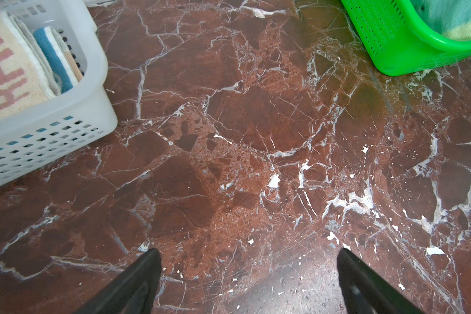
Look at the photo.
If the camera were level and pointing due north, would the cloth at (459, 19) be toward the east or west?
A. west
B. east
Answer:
B.
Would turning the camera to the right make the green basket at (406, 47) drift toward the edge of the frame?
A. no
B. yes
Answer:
A.
